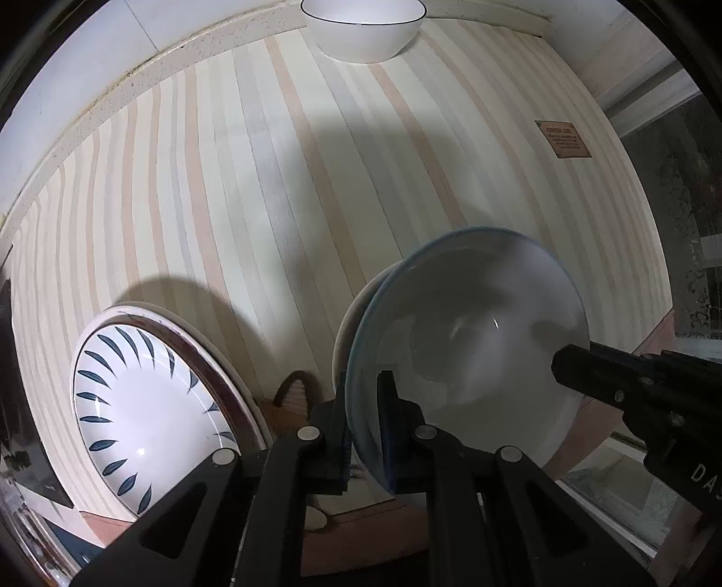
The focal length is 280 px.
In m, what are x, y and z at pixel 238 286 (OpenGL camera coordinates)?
(-0.088, 0.013, -0.182)

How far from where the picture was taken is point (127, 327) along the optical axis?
0.444 feet

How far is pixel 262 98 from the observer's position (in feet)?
0.606

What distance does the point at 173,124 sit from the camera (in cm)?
17.8

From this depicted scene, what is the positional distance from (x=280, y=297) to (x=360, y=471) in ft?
0.472

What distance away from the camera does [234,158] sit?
183 millimetres

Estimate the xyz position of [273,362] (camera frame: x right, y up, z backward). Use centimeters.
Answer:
(-6.3, -4.0, -18.3)

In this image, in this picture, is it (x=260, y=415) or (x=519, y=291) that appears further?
(x=260, y=415)

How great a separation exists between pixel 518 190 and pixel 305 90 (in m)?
0.207

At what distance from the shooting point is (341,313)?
0.187 metres

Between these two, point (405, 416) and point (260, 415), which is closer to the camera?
point (405, 416)

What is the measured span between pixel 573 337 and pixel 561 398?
0.105ft

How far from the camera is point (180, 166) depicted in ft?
0.587

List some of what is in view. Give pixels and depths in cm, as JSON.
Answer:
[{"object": "striped tablecloth", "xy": [253, 190], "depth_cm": 18.4}]

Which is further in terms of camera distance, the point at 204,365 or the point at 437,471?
the point at 204,365

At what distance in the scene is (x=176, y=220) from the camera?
0.586ft

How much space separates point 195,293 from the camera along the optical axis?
0.180 m

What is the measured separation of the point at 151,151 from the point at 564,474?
536 mm
